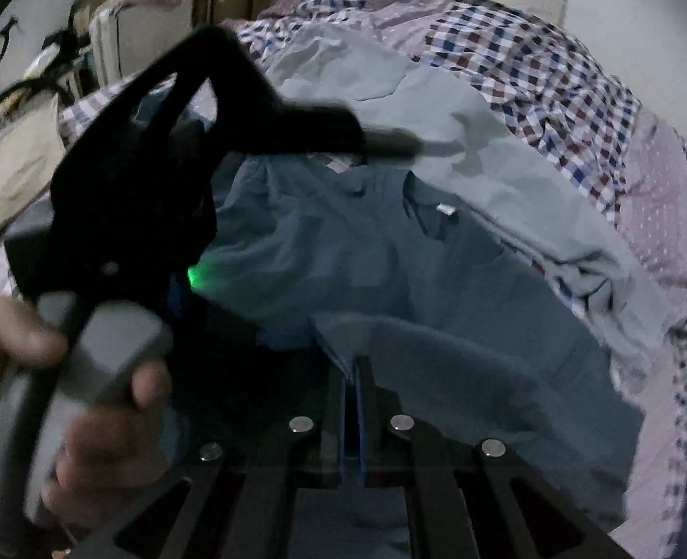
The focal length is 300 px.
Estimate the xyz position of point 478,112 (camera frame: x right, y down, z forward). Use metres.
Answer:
(0.209, -0.263, 0.375)

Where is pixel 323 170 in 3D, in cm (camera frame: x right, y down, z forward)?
(-2.2, -11.7, 30.3)

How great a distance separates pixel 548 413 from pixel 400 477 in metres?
0.211

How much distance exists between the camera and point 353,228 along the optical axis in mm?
261

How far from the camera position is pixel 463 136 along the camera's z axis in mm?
359

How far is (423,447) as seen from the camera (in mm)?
67

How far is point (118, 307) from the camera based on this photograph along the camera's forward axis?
0.080 meters

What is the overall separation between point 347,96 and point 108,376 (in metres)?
0.489

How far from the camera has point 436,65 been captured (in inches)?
18.79

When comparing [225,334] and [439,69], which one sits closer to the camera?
[225,334]

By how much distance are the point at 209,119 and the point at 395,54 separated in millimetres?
373

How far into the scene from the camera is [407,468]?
6.2 cm

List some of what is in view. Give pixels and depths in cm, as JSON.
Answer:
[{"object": "light grey garment", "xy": [498, 172], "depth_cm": 38.3}, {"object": "teal collared shirt", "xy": [354, 253], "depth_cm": 24.6}]

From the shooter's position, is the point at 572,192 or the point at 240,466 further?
the point at 572,192

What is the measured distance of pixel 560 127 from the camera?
0.412 m

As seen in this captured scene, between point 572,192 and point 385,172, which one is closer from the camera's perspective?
point 385,172

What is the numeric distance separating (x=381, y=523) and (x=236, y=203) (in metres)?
0.274

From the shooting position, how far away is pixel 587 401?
203mm
